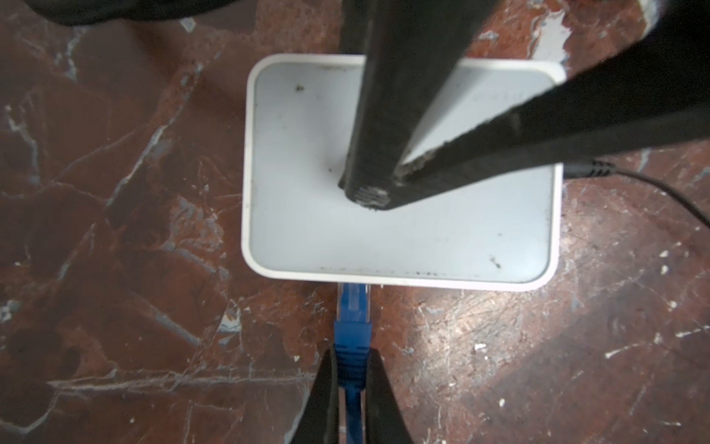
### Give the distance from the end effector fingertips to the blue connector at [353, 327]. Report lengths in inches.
0.7in

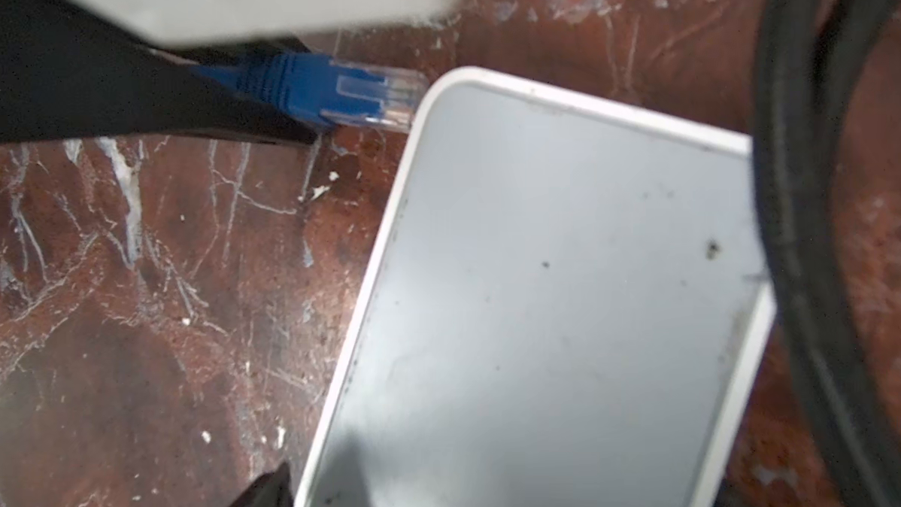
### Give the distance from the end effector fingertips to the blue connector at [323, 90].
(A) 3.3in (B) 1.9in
(A)

